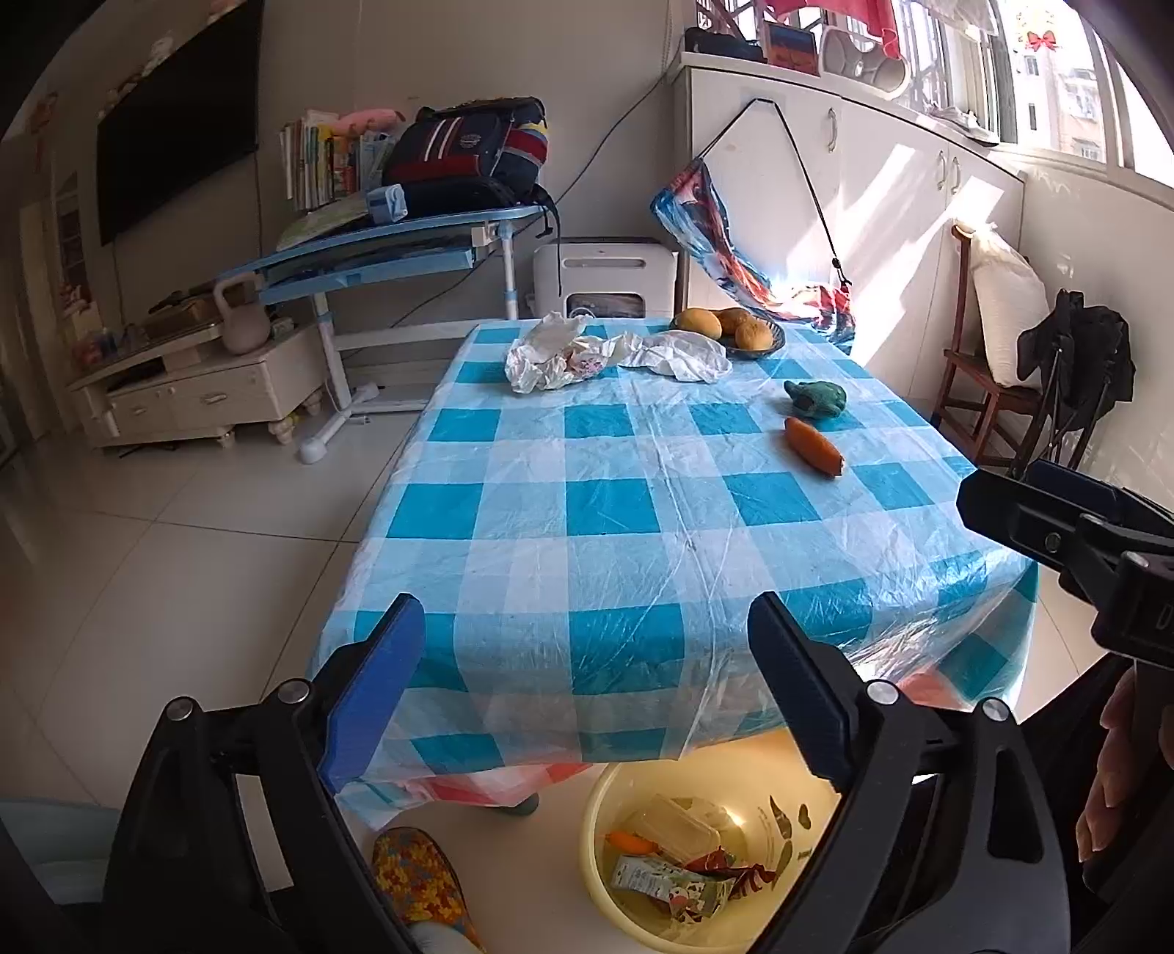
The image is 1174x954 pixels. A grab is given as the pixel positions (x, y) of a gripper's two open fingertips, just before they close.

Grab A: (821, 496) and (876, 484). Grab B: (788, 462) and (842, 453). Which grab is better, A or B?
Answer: B

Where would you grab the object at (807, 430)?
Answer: [[775, 424], [846, 481]]

